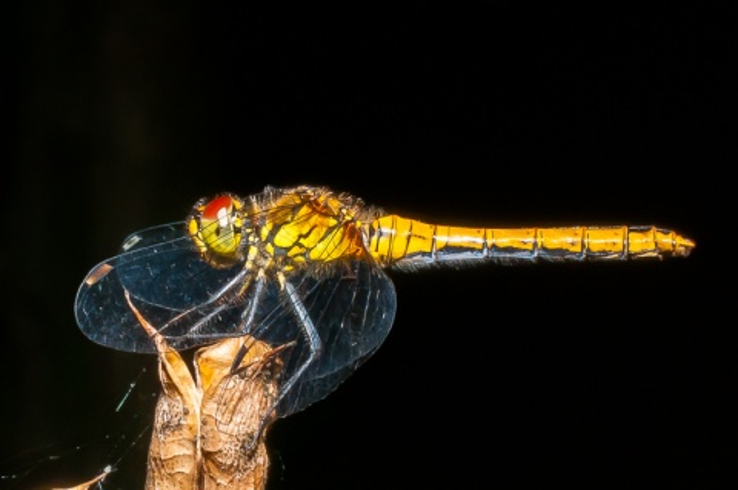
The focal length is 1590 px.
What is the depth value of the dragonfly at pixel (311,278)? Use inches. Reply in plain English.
Relative to the camera, the dragonfly at pixel (311,278) sits at a depth of 4.2in.

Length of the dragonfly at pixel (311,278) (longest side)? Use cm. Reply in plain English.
The maximum extent of the dragonfly at pixel (311,278) is roughly 4.1cm.

